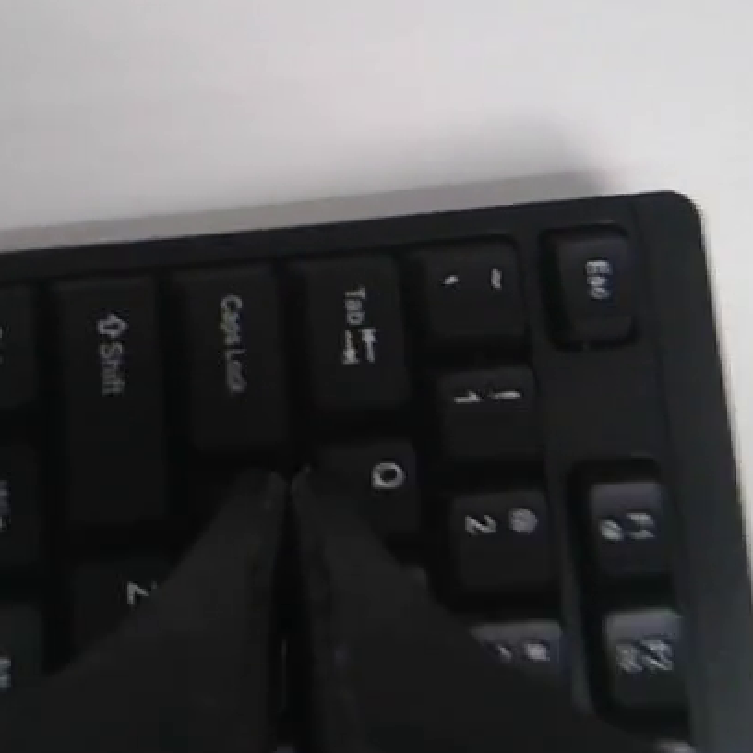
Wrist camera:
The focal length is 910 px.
Gripper-view vertical move to the keyboard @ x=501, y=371: up
the keyboard lateral side vs the fingertips: right
gripper approach distance the keyboard: 1.1 inches
